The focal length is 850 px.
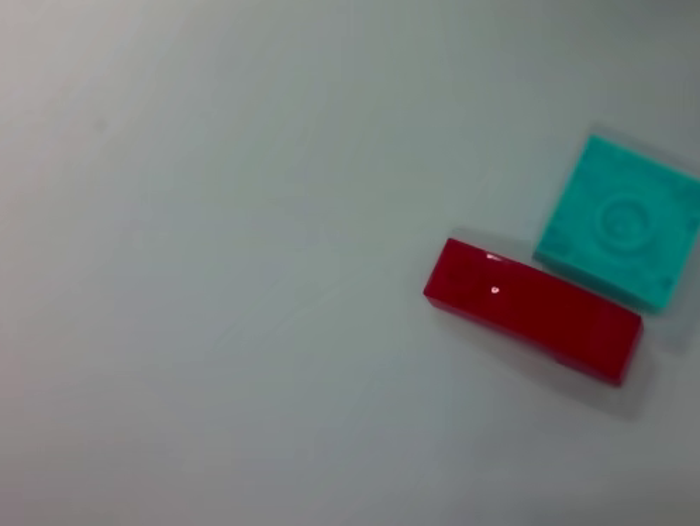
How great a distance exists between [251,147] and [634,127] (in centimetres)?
9.6

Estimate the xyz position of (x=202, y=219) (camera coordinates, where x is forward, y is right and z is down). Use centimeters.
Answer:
(21.5, -3.7, -1.1)

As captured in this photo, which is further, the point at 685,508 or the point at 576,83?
the point at 576,83

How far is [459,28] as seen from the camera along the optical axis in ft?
0.723

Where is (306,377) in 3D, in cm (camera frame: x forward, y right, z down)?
(20.3, -1.0, 2.7)

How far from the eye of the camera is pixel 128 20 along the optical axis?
0.755 feet

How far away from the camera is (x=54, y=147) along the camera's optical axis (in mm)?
223

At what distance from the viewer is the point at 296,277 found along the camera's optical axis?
0.209 m

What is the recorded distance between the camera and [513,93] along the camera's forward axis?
0.215 metres

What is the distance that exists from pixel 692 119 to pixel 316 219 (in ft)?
0.317

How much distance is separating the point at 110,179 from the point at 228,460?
77 millimetres

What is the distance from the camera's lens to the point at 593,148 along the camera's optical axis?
0.199 metres

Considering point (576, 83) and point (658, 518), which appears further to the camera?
point (576, 83)

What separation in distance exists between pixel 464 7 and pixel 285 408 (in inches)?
4.42

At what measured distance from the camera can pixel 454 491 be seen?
7.63 inches

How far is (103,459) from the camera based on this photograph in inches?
8.00

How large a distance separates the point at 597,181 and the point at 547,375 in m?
0.047

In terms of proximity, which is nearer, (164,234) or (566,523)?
(566,523)

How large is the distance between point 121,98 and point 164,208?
0.107 feet

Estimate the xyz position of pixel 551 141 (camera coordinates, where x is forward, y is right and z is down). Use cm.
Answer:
(21.1, 5.0, -3.0)

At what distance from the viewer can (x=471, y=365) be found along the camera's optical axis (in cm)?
20.0
